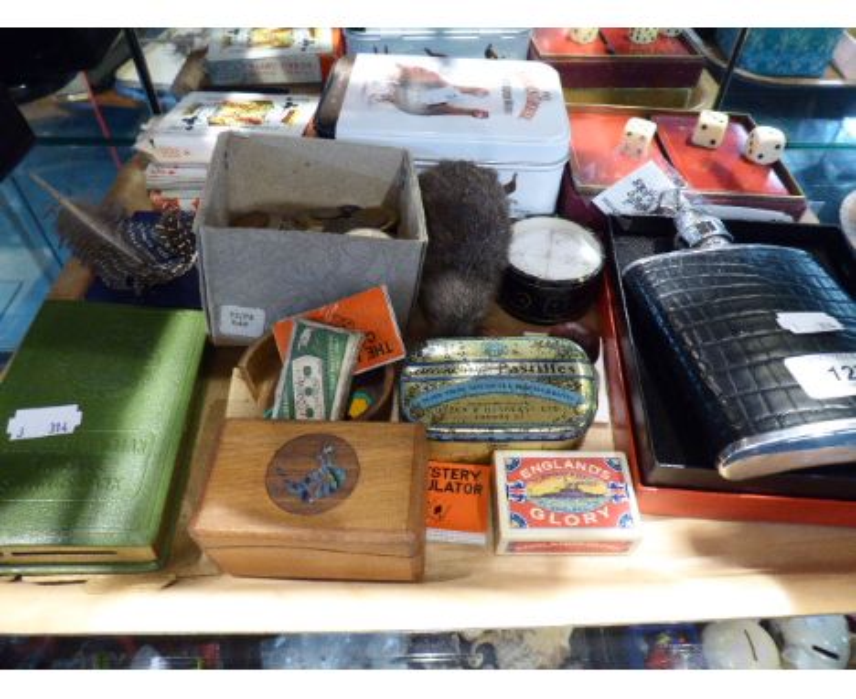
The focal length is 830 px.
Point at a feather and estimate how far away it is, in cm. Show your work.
Location: (125, 242)
Edges: (32, 176), (191, 266)
Apparent size = √((191 − 32)² + (266 − 176)²) = 183 px
Physical size ≈ 9.1 cm
Depth = focal length × physical size ÷ apparent size = 830 × 9.1 ÷ 183 = 41.3 cm
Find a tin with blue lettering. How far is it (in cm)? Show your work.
Location: (500, 394)
Edges: (399, 394), (597, 392)
Apparent size = √((597 − 399)² + (394 − 392)²) = 198 px
Physical size ≈ 8.1 cm
Depth = focal length × physical size ÷ apparent size = 830 × 8.1 ÷ 198 = 34.0 cm
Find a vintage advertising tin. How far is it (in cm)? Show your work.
Location: (458, 116)
Edges: (328, 83), (567, 145)
Apparent size = √((567 − 328)² + (145 − 83)²) = 247 px
Physical size ≈ 12.5 cm
Depth = focal length × physical size ÷ apparent size = 830 × 12.5 ÷ 247 = 42.0 cm
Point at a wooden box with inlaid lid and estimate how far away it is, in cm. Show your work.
Location: (315, 500)
Edges: (200, 502), (423, 500)
Apparent size = √((423 − 200)² + (502 − 500)²) = 223 px
Physical size ≈ 8.1 cm
Depth = focal length × physical size ÷ apparent size = 830 × 8.1 ÷ 223 = 30.1 cm
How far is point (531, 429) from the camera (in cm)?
33.8
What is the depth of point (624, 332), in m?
0.369
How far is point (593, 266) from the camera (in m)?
0.390
